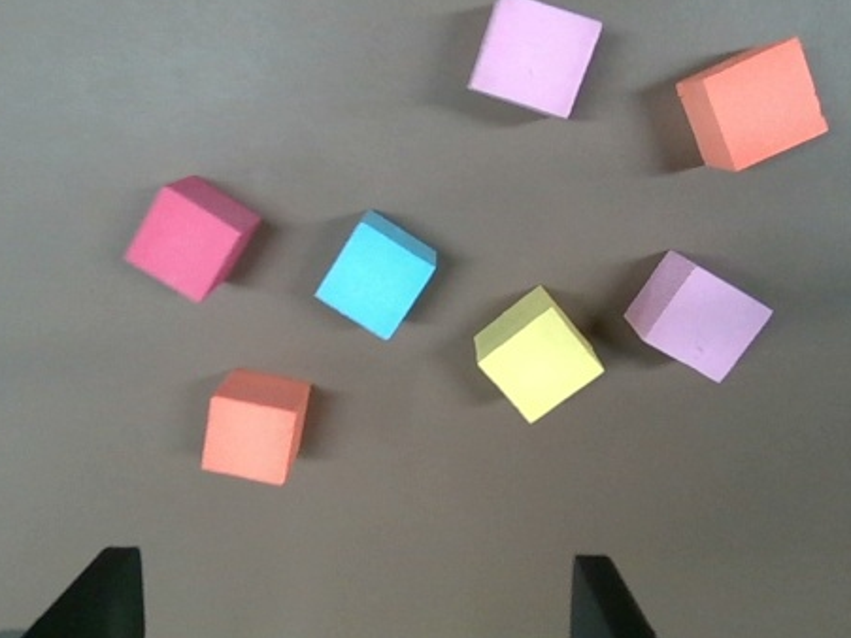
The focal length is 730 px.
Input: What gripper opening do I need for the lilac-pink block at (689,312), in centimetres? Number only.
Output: 7.8
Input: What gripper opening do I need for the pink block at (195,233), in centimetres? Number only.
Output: 6.5
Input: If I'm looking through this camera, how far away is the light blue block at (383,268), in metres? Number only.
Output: 0.490
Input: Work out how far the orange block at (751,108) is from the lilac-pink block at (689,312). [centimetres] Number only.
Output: 13.3
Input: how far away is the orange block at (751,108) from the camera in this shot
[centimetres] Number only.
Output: 44.8
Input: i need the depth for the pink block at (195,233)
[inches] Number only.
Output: 19.2
